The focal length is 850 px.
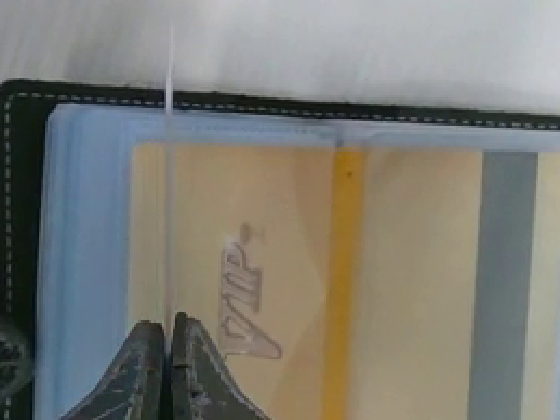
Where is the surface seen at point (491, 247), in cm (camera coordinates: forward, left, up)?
(21.5, -5.2, -0.9)

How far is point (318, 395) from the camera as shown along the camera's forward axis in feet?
0.68

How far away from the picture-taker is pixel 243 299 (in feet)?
0.66

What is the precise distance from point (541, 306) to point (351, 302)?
0.159 feet

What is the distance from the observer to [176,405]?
0.337 feet

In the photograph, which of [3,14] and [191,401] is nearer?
[191,401]

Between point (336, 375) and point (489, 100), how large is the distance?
78 millimetres

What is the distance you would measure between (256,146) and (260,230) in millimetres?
20

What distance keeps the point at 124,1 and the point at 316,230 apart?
7.7 cm

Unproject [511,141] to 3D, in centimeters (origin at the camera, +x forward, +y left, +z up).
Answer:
(21.7, -5.7, 1.7)

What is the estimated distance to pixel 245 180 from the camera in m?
0.20

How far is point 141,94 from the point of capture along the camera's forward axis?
0.701ft

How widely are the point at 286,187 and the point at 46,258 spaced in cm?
5.9

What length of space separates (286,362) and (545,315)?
67 mm

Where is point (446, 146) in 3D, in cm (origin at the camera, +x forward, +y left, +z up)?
(21.5, -4.0, 1.6)

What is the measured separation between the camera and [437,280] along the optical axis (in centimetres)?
21.3

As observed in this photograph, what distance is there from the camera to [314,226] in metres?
0.21

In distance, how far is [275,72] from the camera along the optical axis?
0.711 ft

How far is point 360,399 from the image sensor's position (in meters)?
0.21
